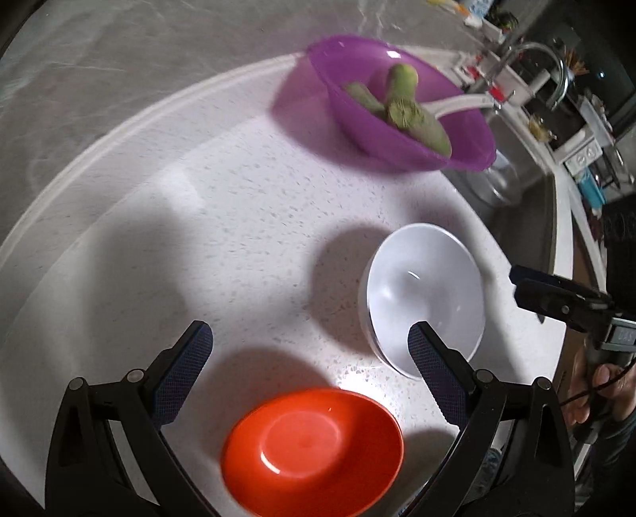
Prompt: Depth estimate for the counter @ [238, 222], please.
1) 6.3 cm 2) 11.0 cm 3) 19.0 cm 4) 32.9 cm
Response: 3) 19.0 cm

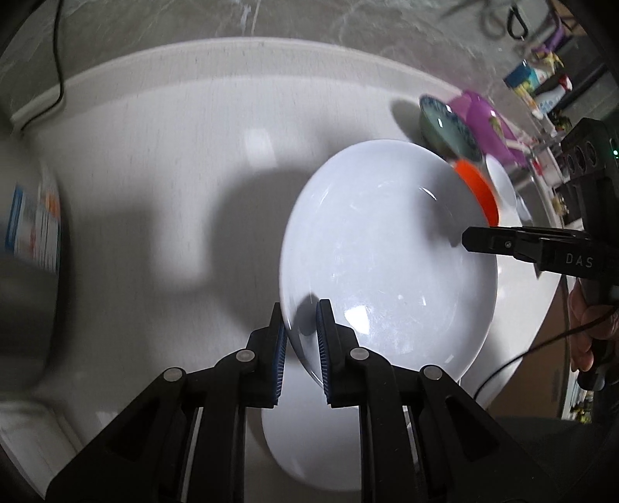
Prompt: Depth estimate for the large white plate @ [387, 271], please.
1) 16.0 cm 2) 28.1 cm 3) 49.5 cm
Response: 1) 16.0 cm

